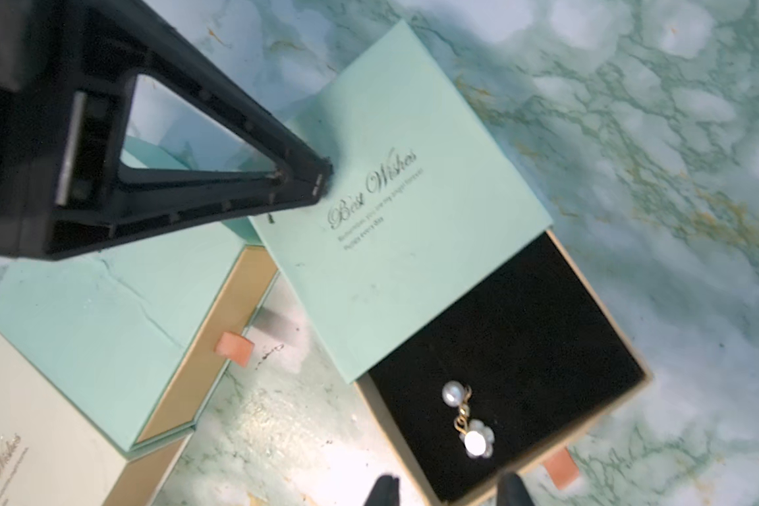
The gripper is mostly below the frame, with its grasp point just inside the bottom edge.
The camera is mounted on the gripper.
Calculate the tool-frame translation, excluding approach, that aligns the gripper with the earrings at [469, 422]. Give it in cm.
Go 1.1cm right and 3.4cm down.
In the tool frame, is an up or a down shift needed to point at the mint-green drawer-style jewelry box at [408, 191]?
Move the gripper up.
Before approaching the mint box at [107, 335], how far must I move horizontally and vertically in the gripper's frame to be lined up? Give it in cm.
It's 13.4cm left and 2.1cm down.
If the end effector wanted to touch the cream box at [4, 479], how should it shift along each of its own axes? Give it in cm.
Move 17.9cm left, 7.3cm down and 5.9cm forward.
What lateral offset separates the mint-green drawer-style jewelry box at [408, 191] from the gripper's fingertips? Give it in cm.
1.1cm left, roughly.
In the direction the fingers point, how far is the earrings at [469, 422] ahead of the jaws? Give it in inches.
That'd be 2.1in.
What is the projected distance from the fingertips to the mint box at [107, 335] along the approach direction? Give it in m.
About 0.081m along the axis.
